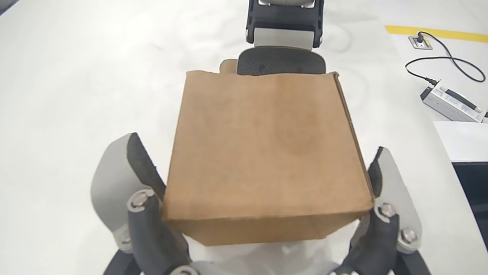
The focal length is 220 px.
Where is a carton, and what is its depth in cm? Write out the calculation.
Position in the image: (266, 150)
Endpoints: (171, 157), (363, 161)
Size in the image = sqrt((363 - 171)**2 + (161 - 157)**2) = 192 px
True size ~ 8.4 cm
Depth = focal length * true size / size in the image = 220 * 8.4 / 192 = 9.6 cm
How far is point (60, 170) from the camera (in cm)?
16.6
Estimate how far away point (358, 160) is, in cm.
9.6
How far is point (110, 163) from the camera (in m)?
0.088
